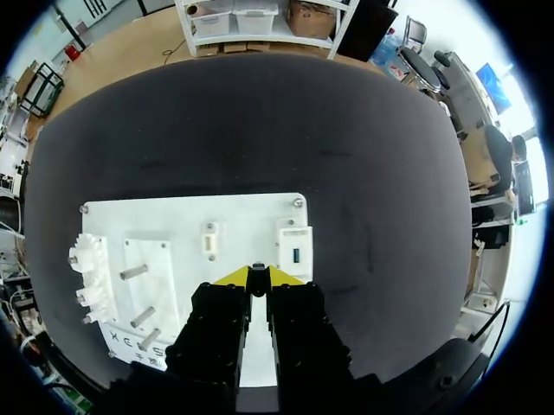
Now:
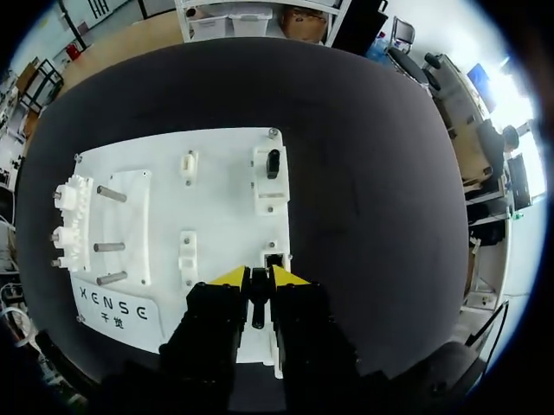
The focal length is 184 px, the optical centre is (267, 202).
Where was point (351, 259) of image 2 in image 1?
[362, 309]
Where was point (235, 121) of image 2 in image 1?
[256, 181]
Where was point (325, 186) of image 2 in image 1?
[346, 249]
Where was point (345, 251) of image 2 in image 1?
[358, 303]
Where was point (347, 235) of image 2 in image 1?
[361, 291]
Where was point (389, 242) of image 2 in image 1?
[397, 289]
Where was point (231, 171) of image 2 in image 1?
[256, 245]
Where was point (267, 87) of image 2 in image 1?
[288, 132]
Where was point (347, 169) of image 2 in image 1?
[368, 229]
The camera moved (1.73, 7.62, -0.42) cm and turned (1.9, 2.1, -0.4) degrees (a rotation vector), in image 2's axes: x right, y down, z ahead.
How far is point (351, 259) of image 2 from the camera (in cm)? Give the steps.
In image 1: (362, 309)
Lens distortion: too large to triangulate
Estimated depth ≈ 17.8 cm
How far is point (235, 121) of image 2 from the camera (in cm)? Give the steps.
In image 1: (256, 181)
Lens distortion: too large to triangulate
Estimated depth ≈ 19.1 cm
